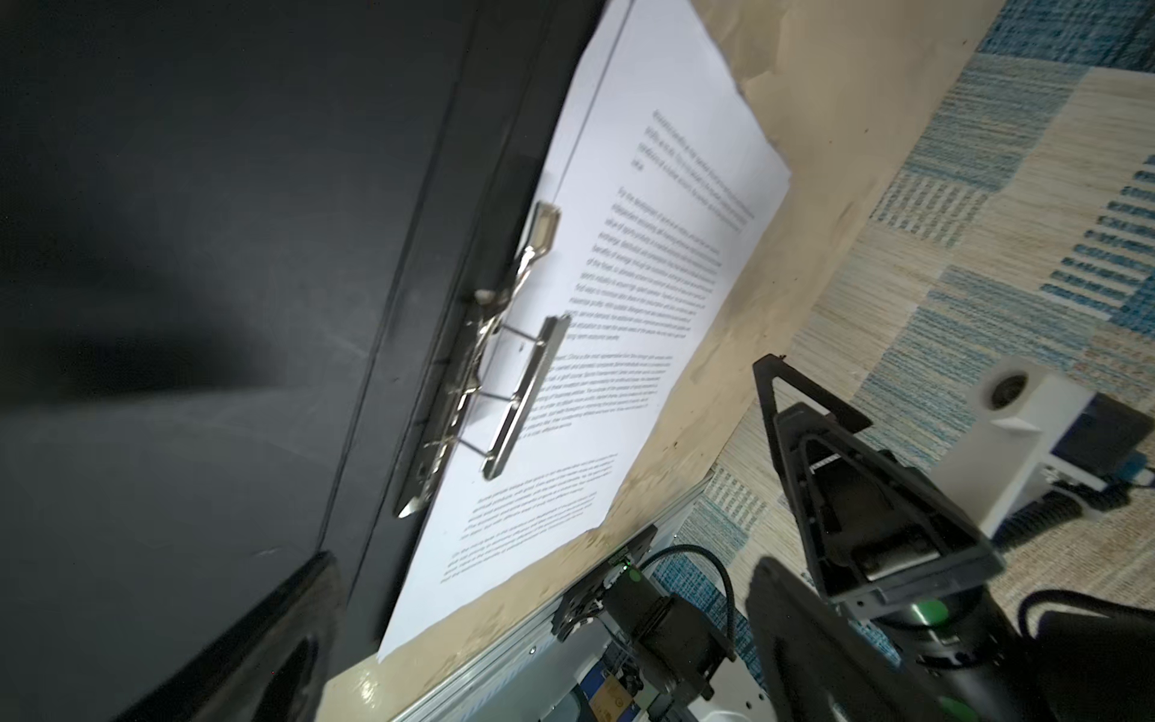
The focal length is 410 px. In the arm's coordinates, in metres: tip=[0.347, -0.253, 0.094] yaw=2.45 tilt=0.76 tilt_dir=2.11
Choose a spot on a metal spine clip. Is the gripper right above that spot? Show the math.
Metal spine clip: pixel (459, 389)
Where the gripper would land: (401, 394)
Offset right in the picture ≈ 0.020 m
Offset up in the picture ≈ -0.011 m
Picture right, in the arm's axes = (cos(yaw), sin(yaw)) = (cos(2.45), sin(2.45)) = (-0.770, 0.638)
Picture up, in the arm's axes = (-sin(yaw), cos(yaw)) = (-0.638, -0.770)
Move = offset right × picture right + offset up × picture up = 0.020 × (-0.770, 0.638) + (-0.011) × (-0.638, -0.770) = (-0.008, 0.021) m
New position = tip + move = (0.347, -0.253) + (-0.008, 0.021) = (0.339, -0.232) m
Distance to move = √((-0.008)² + 0.021²) = 0.022 m
Lined up (within 0.02 m)? 0.022 ≥ 0.02, so no
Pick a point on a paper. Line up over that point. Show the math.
Paper: pixel (663, 176)
Where the gripper would land: (401, 394)
Offset right in the picture ≈ 0.130 m
Offset up in the picture ≈ 0.040 m
Picture right, in the arm's axes = (cos(yaw), sin(yaw)) = (cos(2.45), sin(2.45)) = (-0.770, 0.638)
Picture up, in the arm's axes = (-sin(yaw), cos(yaw)) = (-0.638, -0.770)
Move = offset right × picture right + offset up × picture up = 0.130 × (-0.770, 0.638) + 0.040 × (-0.638, -0.770) = (-0.126, 0.052) m
New position = tip + move = (0.347, -0.253) + (-0.126, 0.052) = (0.221, -0.201) m
Distance to move = √((-0.126)² + 0.052²) = 0.136 m
Lined up to begin with (within 0.02 m)? 0.136 ≥ 0.02, so no
